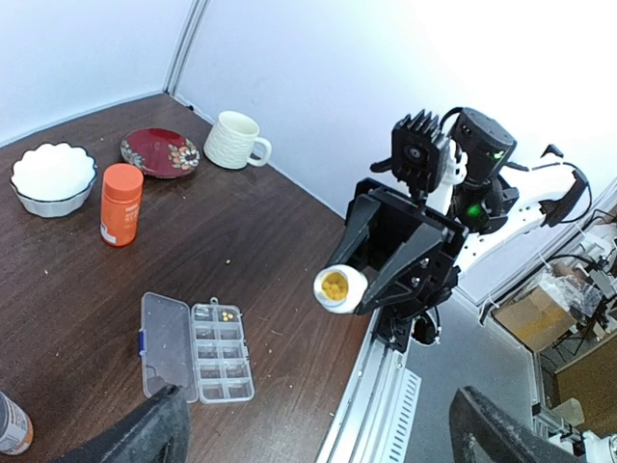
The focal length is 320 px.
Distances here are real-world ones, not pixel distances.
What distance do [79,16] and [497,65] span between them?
790 mm

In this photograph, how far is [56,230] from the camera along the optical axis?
355 millimetres

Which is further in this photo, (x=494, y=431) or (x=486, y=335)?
(x=486, y=335)

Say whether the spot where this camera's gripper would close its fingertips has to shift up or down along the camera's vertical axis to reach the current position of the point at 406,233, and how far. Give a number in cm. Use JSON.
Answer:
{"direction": "up", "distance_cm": 5.8}

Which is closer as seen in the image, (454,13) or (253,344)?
(253,344)

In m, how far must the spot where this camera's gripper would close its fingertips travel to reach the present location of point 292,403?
0.328

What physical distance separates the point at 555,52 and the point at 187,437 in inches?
29.30

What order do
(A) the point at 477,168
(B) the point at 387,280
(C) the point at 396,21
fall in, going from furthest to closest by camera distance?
(C) the point at 396,21 → (A) the point at 477,168 → (B) the point at 387,280

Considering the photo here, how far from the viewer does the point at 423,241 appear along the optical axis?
0.722 ft

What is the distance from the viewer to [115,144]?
0.519 metres

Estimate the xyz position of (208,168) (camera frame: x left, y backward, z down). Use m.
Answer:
(0.215, -0.608, -0.144)

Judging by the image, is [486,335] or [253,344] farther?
[486,335]

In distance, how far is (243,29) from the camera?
64.3 centimetres

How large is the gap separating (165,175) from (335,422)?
473 mm

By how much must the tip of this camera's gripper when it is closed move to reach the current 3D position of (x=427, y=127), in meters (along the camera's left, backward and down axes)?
(-0.066, -0.088, -0.121)

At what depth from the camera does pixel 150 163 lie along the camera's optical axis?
1.723 ft

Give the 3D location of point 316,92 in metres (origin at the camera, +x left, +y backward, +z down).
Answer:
(0.001, -0.665, -0.328)

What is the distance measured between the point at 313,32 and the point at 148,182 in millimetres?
456

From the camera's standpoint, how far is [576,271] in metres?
0.600

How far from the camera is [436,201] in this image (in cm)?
26.5

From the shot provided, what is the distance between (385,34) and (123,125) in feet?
1.855

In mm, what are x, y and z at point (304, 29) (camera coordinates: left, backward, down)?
(28, -601, -457)

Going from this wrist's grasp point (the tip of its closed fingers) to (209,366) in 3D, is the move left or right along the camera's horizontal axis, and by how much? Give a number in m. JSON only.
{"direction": "left", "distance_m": 0.126}

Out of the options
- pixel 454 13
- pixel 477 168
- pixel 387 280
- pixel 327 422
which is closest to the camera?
pixel 387 280

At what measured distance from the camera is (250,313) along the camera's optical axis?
17.45 inches

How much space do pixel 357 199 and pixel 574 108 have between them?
57.4 centimetres

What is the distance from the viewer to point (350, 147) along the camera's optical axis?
0.700m
